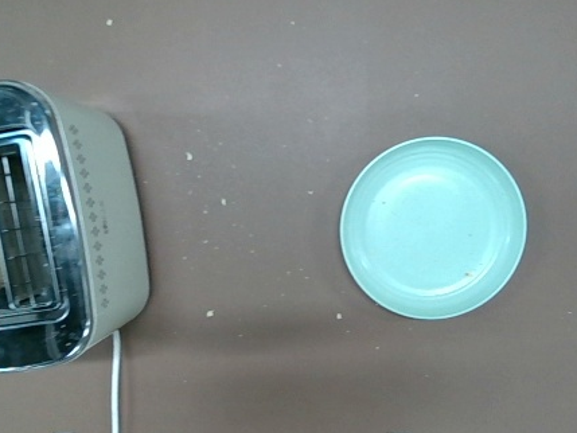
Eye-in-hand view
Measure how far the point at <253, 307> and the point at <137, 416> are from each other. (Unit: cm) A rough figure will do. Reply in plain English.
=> Around 20 cm, point to point.
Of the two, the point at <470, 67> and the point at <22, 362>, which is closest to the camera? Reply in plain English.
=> The point at <22, 362> is the nearer one.
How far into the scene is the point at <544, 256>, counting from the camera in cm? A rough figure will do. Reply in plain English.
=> It's about 59 cm away.
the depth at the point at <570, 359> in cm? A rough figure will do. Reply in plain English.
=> Approximately 59 cm.
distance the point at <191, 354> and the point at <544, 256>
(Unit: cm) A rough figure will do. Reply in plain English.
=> Best guess: 42 cm.
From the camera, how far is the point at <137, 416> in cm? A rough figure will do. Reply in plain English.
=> The camera is 62 cm from the point at <137, 416>.
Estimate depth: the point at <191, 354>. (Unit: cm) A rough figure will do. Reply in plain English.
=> 61 cm.
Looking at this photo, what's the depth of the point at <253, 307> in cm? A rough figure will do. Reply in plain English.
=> The depth is 61 cm.
